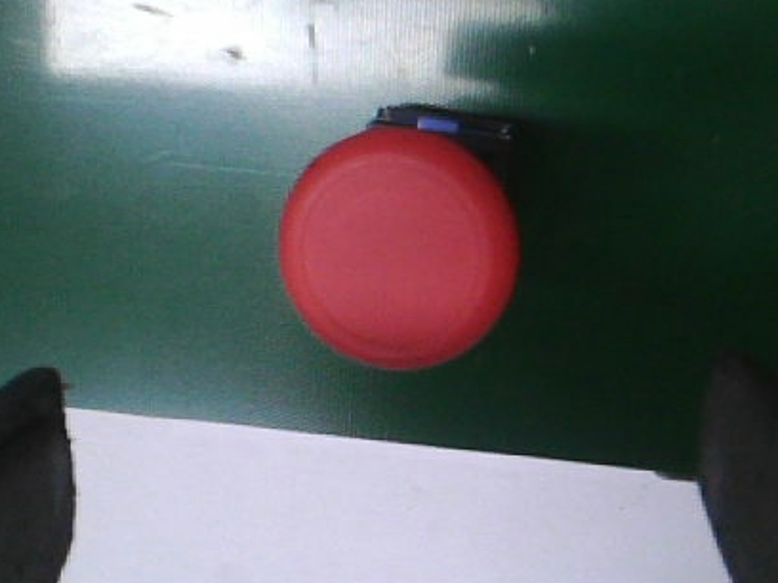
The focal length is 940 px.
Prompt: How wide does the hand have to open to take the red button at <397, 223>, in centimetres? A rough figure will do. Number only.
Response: 4

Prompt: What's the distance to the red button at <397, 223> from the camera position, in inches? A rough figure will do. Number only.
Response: 6

